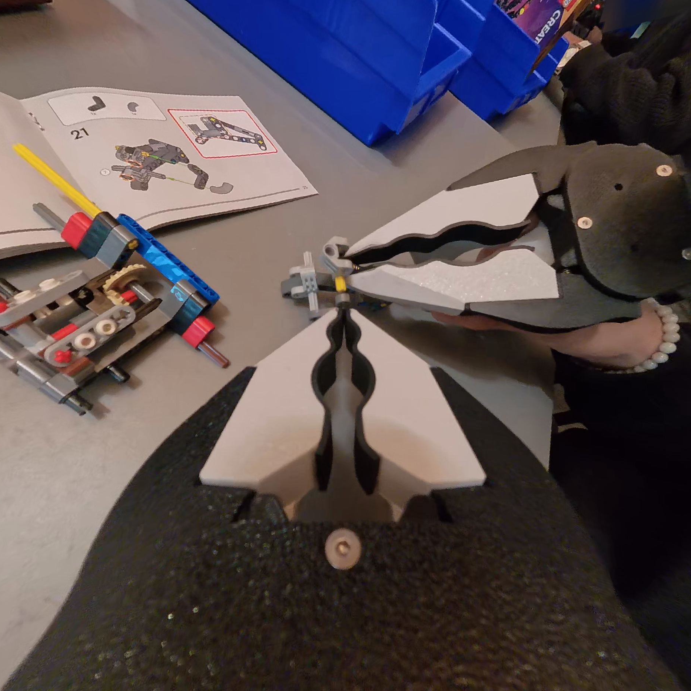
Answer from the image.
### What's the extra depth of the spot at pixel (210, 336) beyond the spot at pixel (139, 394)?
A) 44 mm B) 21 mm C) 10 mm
B

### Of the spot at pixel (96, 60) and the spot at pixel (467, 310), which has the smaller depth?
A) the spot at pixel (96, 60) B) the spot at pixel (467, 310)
B

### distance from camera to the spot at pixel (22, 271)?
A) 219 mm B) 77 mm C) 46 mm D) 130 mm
D

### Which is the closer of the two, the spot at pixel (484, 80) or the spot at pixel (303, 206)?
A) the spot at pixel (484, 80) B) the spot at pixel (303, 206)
B

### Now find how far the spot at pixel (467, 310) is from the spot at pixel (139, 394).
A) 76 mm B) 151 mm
B

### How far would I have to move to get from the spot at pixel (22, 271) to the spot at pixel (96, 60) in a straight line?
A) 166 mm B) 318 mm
A

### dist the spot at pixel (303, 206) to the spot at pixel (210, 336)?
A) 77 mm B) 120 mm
B

